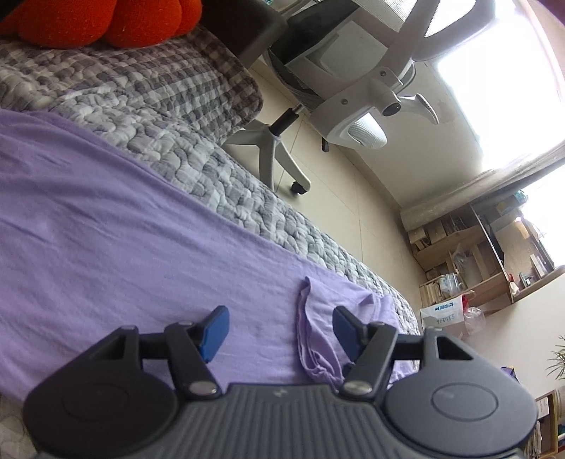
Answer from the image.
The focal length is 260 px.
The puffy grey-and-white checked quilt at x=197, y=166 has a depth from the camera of 21 centimeters.
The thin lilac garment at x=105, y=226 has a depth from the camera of 13 centimeters.
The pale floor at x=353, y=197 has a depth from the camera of 169 centimeters.
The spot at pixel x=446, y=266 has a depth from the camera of 208 centimeters.
